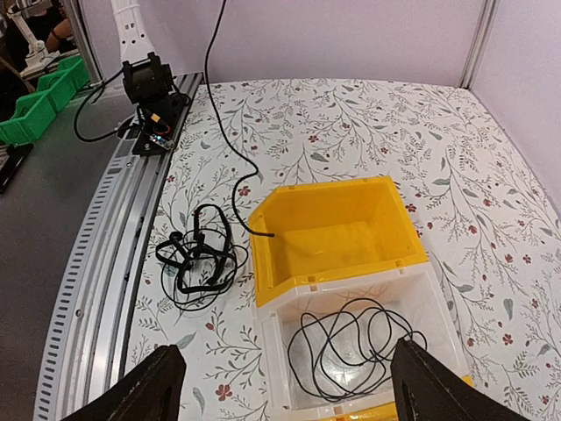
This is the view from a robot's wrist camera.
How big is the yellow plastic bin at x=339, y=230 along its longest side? Estimated 180mm.
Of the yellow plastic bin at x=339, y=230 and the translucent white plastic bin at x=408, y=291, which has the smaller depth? Looks like the translucent white plastic bin.
